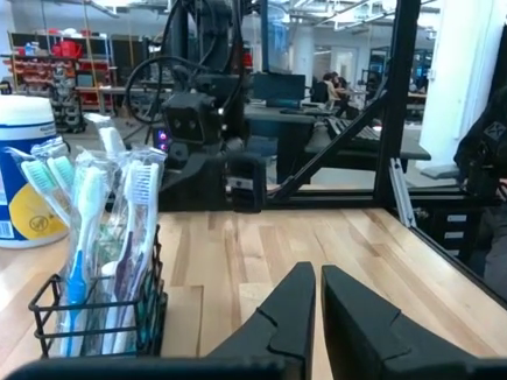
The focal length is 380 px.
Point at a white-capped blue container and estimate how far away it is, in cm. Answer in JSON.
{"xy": [6, 120], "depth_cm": 53.7}
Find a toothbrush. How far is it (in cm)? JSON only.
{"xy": [35, 170], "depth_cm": 32.0}
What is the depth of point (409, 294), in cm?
53.7
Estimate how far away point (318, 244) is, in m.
0.685
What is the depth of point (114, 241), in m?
0.305
